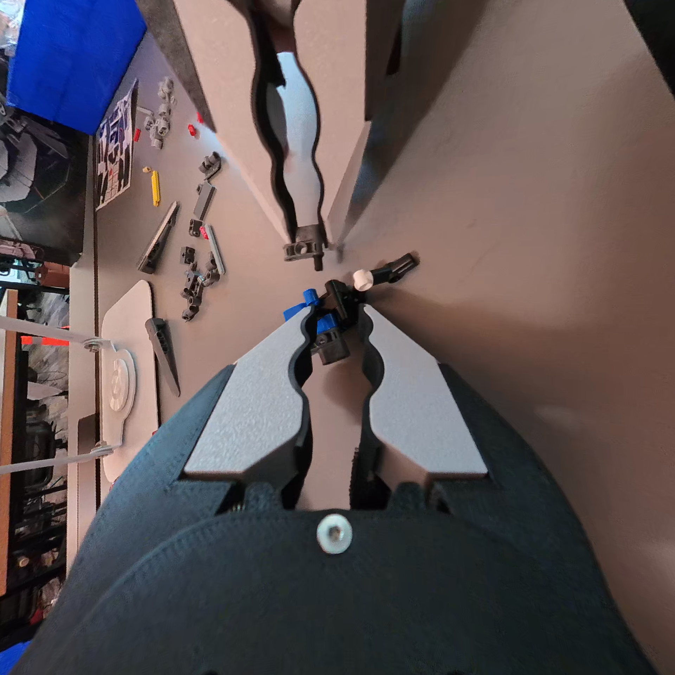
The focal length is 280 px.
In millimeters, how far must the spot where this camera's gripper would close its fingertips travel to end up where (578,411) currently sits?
108

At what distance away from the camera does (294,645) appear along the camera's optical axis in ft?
0.125

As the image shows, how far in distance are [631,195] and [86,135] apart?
0.793 metres

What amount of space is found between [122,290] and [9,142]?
1.138 ft

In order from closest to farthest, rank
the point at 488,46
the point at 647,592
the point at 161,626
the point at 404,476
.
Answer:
the point at 161,626 → the point at 404,476 → the point at 647,592 → the point at 488,46

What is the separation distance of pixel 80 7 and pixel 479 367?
0.598 meters

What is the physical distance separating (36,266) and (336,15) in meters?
5.263

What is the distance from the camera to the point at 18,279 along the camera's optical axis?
12.252 ft

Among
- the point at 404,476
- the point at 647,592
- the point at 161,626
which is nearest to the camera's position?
the point at 161,626

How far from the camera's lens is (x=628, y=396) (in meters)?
0.093

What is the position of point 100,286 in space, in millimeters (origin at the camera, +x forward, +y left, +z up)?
(443, 372, 79)

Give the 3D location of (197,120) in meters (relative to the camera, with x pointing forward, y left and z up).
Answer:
(0.283, 0.140, 0.216)

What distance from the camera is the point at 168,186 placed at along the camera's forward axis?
0.314m

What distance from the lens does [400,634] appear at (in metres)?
0.039

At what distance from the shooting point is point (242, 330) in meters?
0.220

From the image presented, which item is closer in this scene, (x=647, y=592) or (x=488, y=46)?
(x=647, y=592)

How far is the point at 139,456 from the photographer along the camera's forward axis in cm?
6.6

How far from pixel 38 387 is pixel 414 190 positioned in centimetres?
426.0

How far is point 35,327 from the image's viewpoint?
12.15 inches

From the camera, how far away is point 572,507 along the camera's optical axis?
0.327ft

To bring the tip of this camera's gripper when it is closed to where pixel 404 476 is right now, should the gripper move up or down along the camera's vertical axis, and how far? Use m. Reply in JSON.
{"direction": "down", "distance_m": 0.048}

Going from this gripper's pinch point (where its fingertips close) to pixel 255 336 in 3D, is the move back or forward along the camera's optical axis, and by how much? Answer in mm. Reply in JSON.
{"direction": "forward", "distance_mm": 58}

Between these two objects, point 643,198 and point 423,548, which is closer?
point 423,548

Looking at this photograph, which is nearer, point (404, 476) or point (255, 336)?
point (404, 476)

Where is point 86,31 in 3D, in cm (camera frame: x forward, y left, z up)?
(36.6, 32.4, 39.6)

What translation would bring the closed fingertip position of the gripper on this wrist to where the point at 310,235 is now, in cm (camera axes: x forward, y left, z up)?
(0.0, 1.5, 3.9)

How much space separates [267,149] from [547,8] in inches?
4.90
